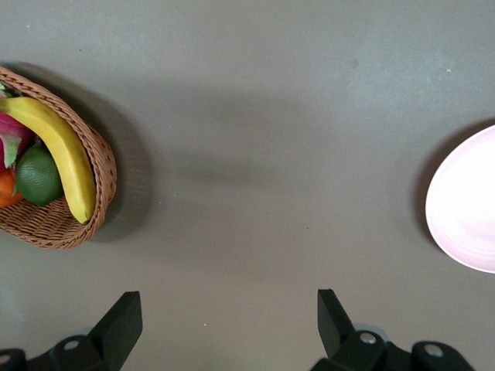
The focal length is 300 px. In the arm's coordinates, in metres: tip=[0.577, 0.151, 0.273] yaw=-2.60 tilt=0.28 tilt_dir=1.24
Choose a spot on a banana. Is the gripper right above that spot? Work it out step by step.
Banana: at (63, 142)
Going straight down, the gripper lands at: (282, 172)
Offset right in the picture ≈ -0.300 m
Offset up in the picture ≈ 0.046 m
Picture right, in the arm's axes = (cos(yaw), sin(yaw)) = (cos(-2.60), sin(-2.60)) = (-0.857, -0.516)
Picture up, in the arm's axes = (-sin(yaw), cos(yaw)) = (0.516, -0.857)
Move = offset right × picture right + offset up × picture up = -0.300 × (-0.857, -0.516) + 0.046 × (0.516, -0.857) = (0.281, 0.115) m
New position = tip + move = (0.577, 0.151) + (0.281, 0.115) = (0.858, 0.266) m
Length of the move = √(0.281² + 0.115²) = 0.304 m
Lined up (within 0.02 m)? 0.304 ≥ 0.02, so no
